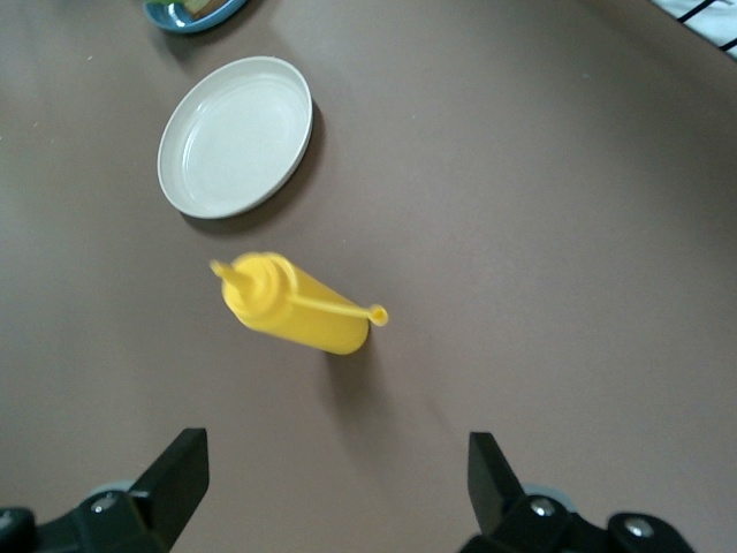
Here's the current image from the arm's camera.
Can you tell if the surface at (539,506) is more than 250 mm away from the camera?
no
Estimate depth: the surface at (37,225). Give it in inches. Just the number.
23.6
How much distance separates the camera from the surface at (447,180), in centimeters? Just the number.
40.5
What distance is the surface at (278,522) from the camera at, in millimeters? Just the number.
367
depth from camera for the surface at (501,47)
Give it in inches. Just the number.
16.8
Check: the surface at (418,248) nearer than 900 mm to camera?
yes
